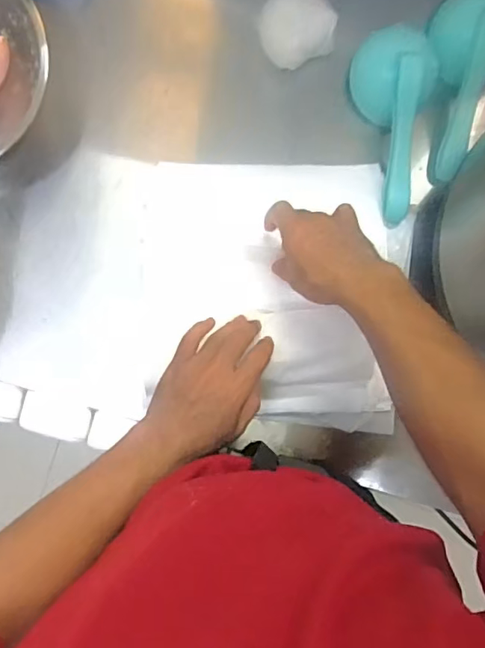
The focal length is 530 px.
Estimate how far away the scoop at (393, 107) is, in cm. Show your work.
Opposite edges: (424, 33), (384, 224)
Actual span ≈ 21.4 cm
Span in the image = √((424 − 384)² + (224 − 33)²) = 195 px
Distance from the camera = focal length × actual span ÷ span in the image = 530 × 21.4 ÷ 195 = 58.2 cm
